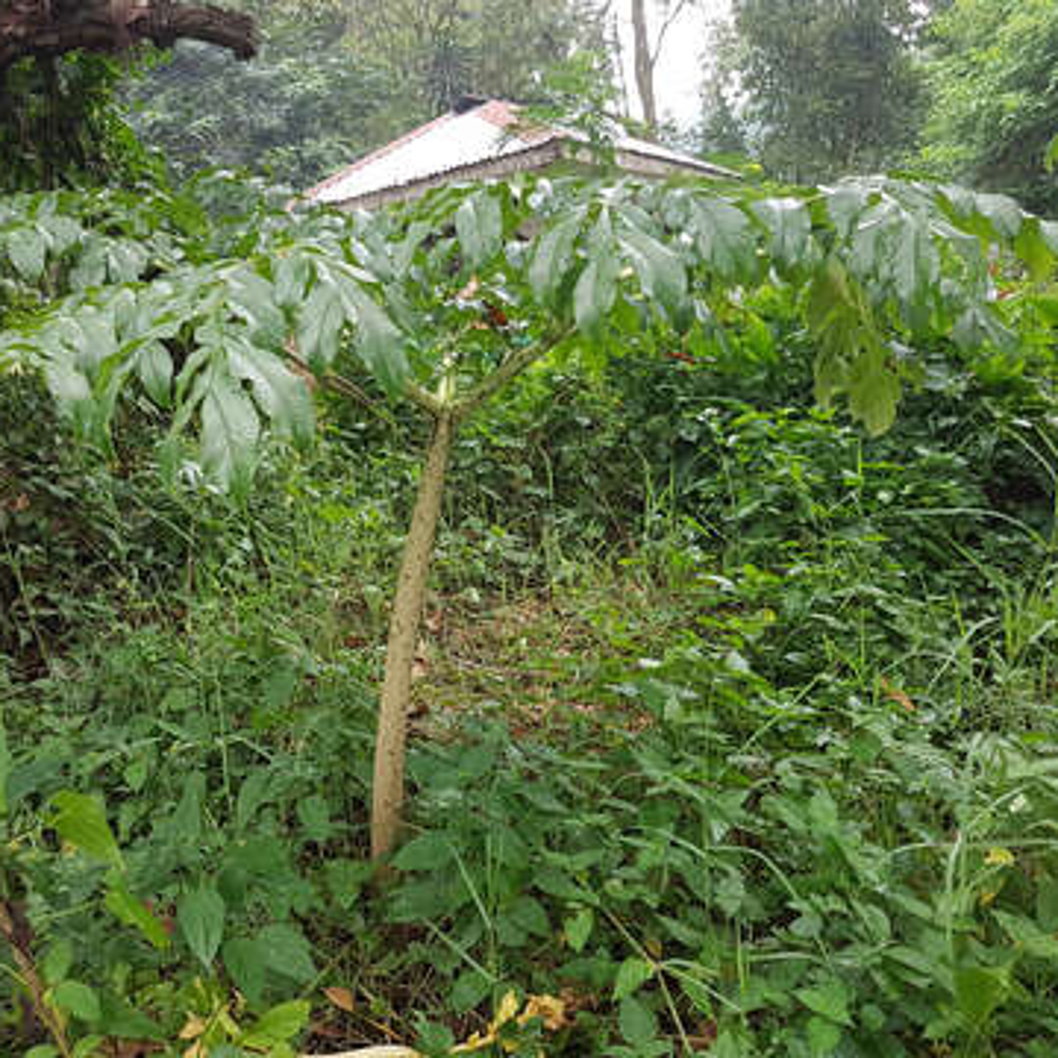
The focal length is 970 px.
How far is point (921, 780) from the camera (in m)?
1.975
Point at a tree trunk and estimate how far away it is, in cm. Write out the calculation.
Location: (407, 645)
Opposite edges: (371, 856), (448, 409)
Apparent size = √((448 − 371)² + (856 − 409)²) = 454 px
Physical size ≈ 89.0 cm
Distance = focal length × physical size ÷ apparent size = 970 × 89.0 ÷ 454 = 190.2 cm
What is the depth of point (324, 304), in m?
1.360
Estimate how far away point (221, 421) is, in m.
1.229
